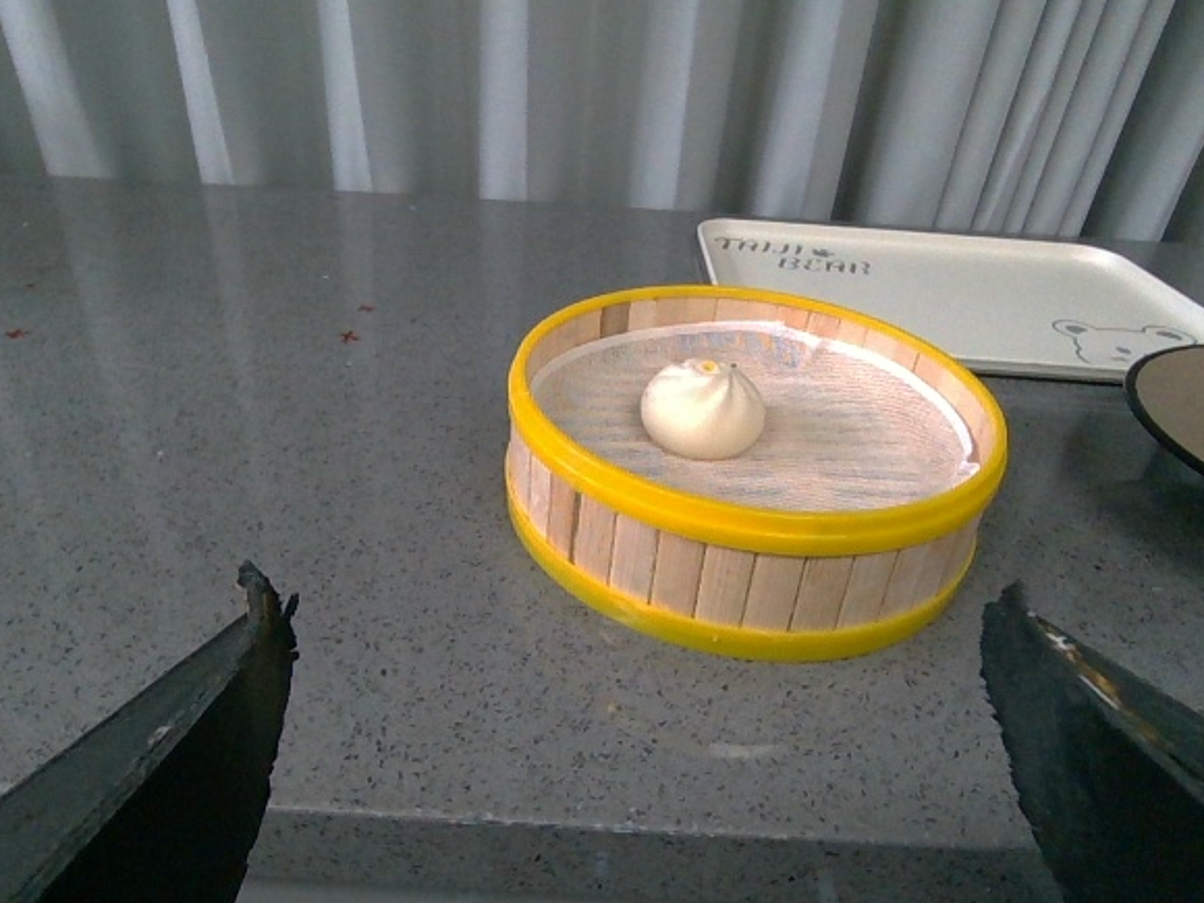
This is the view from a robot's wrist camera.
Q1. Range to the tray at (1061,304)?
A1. about 66.2 centimeters

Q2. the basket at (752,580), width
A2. about 18.4 centimeters

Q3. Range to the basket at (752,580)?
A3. about 29.6 centimeters

